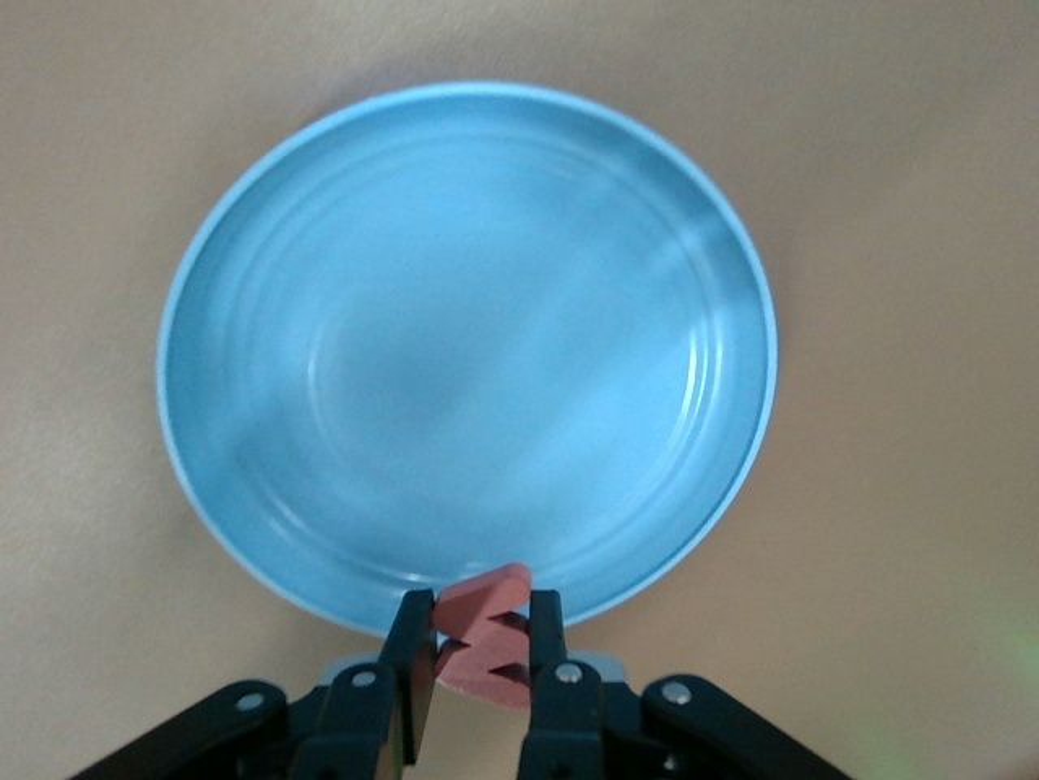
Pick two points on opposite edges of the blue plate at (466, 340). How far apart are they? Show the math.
Real size ≈ 18.9 cm
Opposite edges: (159, 373), (774, 337)
Size in the image = √((774 − 159)² + (373 − 337)²) = 616 px
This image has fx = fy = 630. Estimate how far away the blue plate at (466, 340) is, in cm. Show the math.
Distance from the camera = focal length × real size / size in the image = 630 × 18.9 / 616 = 19.3 cm
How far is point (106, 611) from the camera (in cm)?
24.6
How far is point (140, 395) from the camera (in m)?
0.210
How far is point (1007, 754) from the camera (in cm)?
38.3
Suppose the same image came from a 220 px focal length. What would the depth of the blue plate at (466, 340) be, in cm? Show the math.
Distance from the camera = focal length × real size / size in the image = 220 × 18.9 / 616 = 6.8 cm
